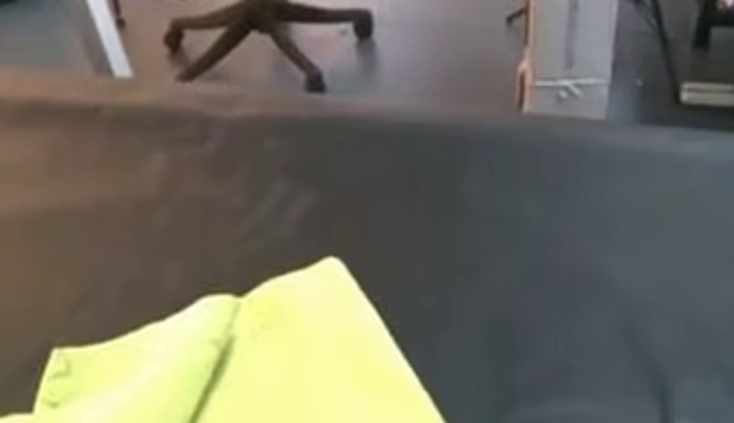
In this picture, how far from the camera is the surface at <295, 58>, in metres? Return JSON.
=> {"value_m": 1.994}
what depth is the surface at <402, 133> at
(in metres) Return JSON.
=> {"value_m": 0.372}
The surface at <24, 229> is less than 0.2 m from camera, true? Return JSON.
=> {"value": false}
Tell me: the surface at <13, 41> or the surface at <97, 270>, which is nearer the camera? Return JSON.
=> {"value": "surface at <97, 270>"}
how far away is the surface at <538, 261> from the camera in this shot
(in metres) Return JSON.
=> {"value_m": 0.291}
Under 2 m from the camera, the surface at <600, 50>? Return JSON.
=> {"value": true}
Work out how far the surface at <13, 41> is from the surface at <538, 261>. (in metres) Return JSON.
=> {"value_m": 2.409}
